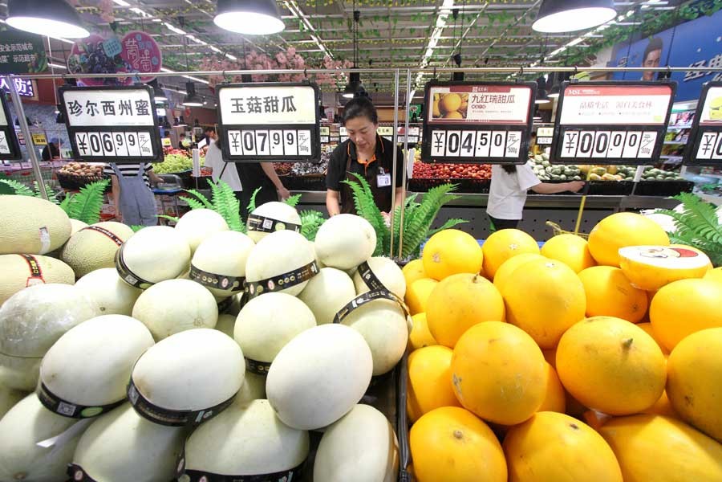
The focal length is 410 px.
I need the width of the white melon at (95, 361). (Unit: centimeters) Round it. Write numbers in words.
=> Twelve centimetres.
Give me the width of the yellow melon at (611, 365), please. (Unit: centimeters) Round it. Write numbers in words.
=> Fourteen centimetres.
Before I go further, how long is the price sign at (612, 122) (centimeters)? Round it. Write numbers in words.
=> Thirty-three centimetres.
Depth to the yellow melon at (611, 365), please. (Unit: centimeters) Round it. Write numbers in words.
=> Fifty-eight centimetres.
Q: distance between the white melon at (95, 361) and the price sign at (612, 122) (centimeters)? Round it. Write numbers in words.
=> One hundred thirty-one centimetres.
